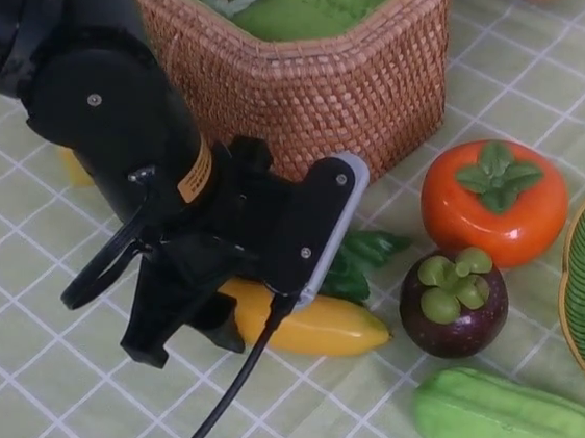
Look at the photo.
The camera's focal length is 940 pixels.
- point-to-point distance the mangosteen seen at <453, 288>–the persimmon seen at <494, 187>: 0.075 m
- the persimmon depth: 0.556 m
- width of the mangosteen: 0.061 m
- the mangosteen depth: 0.525 m
- the lined basket seen at <337, 94> observed depth: 0.555 m
- the persimmon aperture needed: 0.087 m
